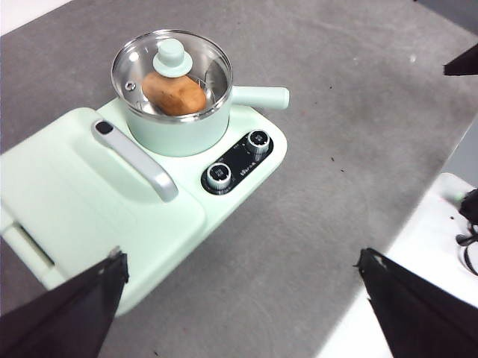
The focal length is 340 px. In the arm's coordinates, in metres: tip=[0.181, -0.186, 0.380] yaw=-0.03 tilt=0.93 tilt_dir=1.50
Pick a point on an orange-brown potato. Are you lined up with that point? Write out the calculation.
Orange-brown potato: pixel (174, 93)
Where the gripper would land if lowered straight down: below the image
Gap right in the image ≈ -0.082 m
Gap up in the image ≈ 0.292 m
Image right, in the arm's axes = (cos(yaw), sin(yaw)) = (cos(-0.03), sin(-0.03)) = (1.000, -0.030)
Image up, in the arm's axes = (-sin(yaw), cos(yaw)) = (0.030, 1.000)
Move = gap right × image right + gap up × image up = -0.082 × (1.000, -0.030) + 0.292 × (0.030, 1.000) = (-0.073, 0.294) m
Target = tip + move = (0.181, -0.186) + (-0.073, 0.294) = (0.108, 0.108) m
Length of the move = √((-0.073)² + 0.294²) = 0.303 m
Lined up (within 0.02 m)? 0.303 ≥ 0.02, so no
